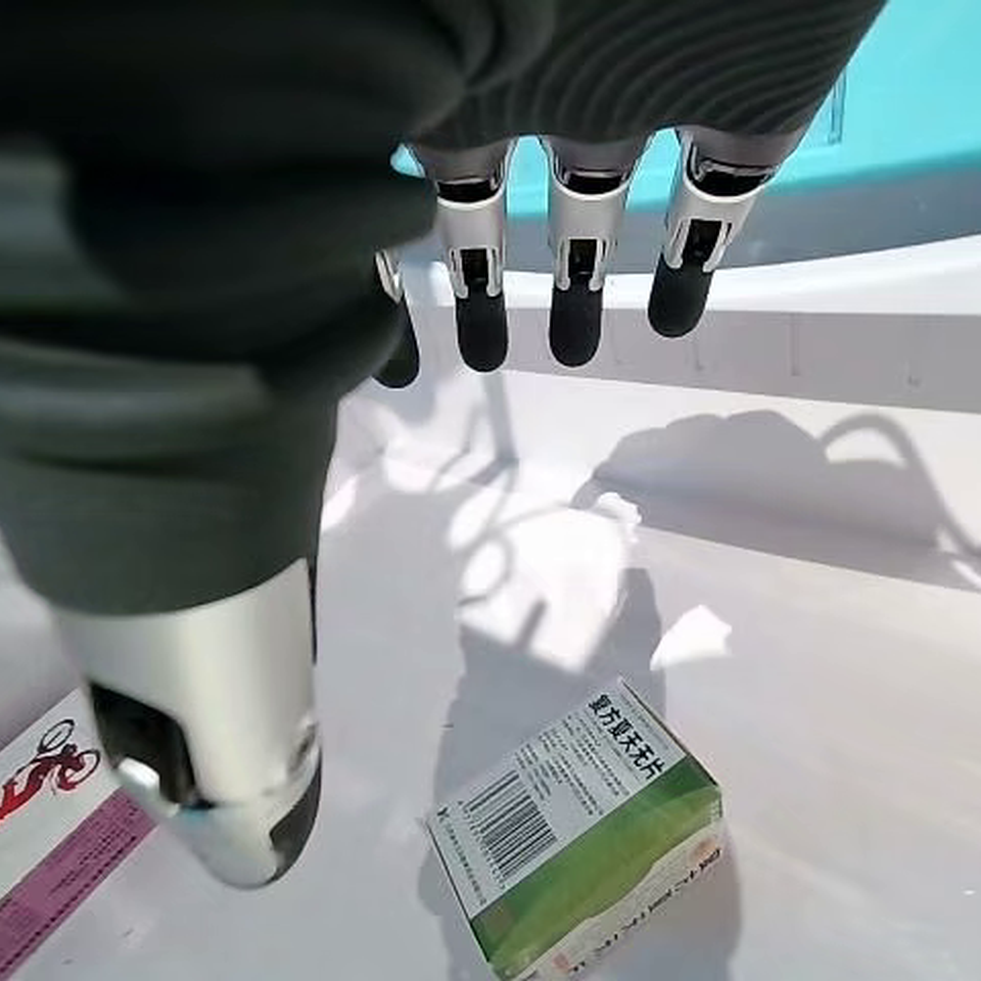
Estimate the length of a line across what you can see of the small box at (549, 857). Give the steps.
Actual span: about 6.5 cm
Opposite edges: (467, 920), (689, 753)
Span in the image = sqrt((689 - 467)^2 + (920 - 753)^2) = 278 px
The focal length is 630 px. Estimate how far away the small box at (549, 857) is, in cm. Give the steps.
Distance = focal length * actual span / span in the image = 630 * 6.5 / 278 = 14.7 cm
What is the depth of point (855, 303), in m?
0.166
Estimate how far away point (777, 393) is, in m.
0.216
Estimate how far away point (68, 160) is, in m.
0.040
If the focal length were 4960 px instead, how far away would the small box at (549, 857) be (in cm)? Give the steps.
Distance = focal length * actual span / span in the image = 4960 * 6.5 / 278 = 116.0 cm
